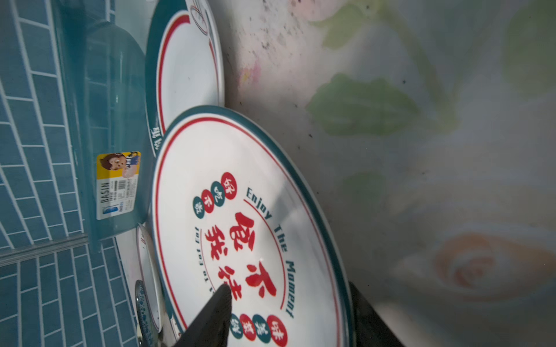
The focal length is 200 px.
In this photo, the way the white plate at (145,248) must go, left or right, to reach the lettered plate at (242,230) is right.
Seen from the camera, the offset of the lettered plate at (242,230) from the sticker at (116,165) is 8.3 inches right, 2.1 inches down and 5.7 inches back.
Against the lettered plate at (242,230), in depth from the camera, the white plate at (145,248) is farther.
